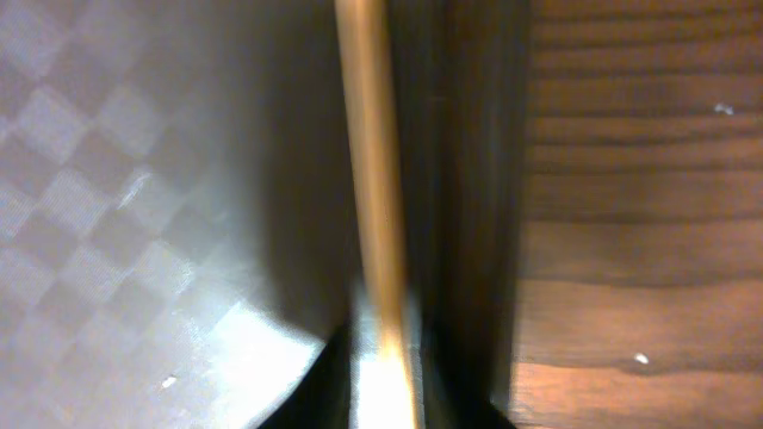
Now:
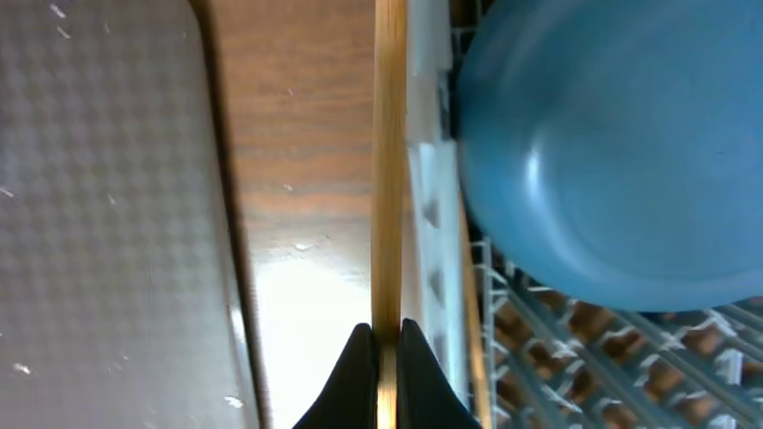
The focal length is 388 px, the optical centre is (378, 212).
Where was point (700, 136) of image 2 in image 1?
out of view
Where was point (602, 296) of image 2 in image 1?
out of view
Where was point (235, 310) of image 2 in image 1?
out of view
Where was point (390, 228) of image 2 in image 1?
moved
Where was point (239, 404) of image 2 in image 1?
out of view
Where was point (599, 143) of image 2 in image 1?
out of view
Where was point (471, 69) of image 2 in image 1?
out of view
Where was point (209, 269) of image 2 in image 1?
out of view
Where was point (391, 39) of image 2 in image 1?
moved
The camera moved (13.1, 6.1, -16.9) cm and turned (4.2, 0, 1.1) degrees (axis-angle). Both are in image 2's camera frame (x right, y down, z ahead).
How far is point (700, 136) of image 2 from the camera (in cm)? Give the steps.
Same point in image 1: out of view, so can't triangulate
Estimated depth ~ 14.2 cm
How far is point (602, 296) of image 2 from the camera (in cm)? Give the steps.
Same point in image 1: out of view, so can't triangulate
Estimated depth ~ 18.7 cm
